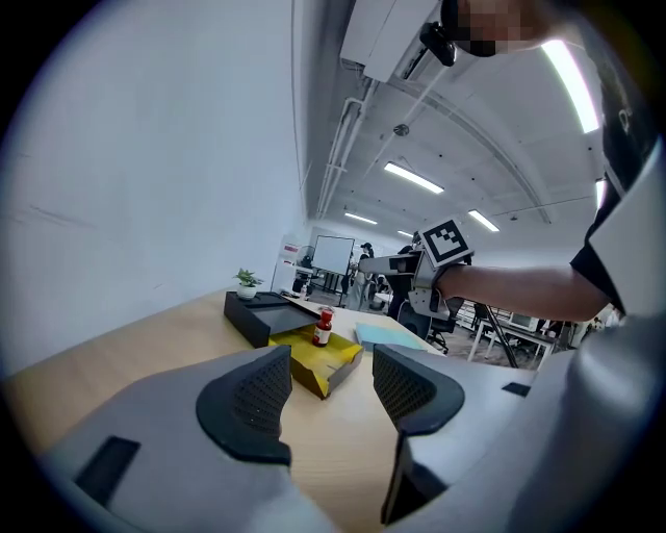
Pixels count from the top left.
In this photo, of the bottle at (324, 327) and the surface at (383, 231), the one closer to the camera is the bottle at (324, 327).
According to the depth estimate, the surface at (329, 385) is 0.8 feet from the camera.
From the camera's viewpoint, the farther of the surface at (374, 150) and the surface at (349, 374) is the surface at (374, 150).
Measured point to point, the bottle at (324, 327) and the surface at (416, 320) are 4.2 feet apart.
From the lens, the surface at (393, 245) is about 17.0 feet away.
